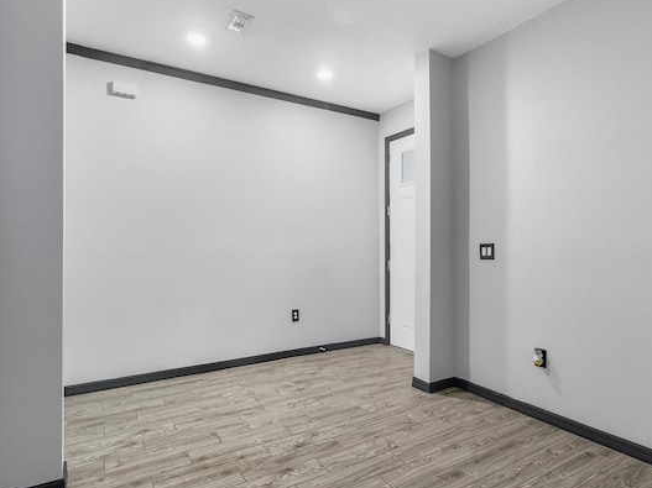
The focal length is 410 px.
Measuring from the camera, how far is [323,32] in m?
2.97

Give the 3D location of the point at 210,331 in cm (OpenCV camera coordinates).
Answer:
(-105, 80, 374)

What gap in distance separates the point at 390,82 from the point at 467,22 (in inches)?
43.6

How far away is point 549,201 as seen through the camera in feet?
8.65

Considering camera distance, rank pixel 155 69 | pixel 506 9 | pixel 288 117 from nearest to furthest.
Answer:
pixel 506 9 < pixel 155 69 < pixel 288 117

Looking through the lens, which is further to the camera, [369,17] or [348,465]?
[369,17]

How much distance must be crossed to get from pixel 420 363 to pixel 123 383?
241cm

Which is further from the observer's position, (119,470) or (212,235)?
(212,235)

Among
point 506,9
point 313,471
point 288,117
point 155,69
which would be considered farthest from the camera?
point 288,117

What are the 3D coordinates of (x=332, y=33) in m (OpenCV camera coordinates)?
(0.05, -1.54, 2.98)

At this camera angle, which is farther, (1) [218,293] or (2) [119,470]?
(1) [218,293]

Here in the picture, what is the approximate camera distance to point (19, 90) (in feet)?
5.93

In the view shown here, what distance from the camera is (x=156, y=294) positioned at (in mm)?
3508

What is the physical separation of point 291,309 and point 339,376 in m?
0.93

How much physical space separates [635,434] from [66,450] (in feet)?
10.3

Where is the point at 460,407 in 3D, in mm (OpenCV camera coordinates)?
(954, 1153, 2852)

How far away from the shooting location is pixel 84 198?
3.24 metres

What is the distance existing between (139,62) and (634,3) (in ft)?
11.5

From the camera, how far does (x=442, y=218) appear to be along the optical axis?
10.8 feet

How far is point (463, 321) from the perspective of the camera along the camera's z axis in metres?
3.25

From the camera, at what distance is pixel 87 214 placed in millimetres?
3245

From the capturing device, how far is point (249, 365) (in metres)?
3.90

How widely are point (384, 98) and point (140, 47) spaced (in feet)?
7.63
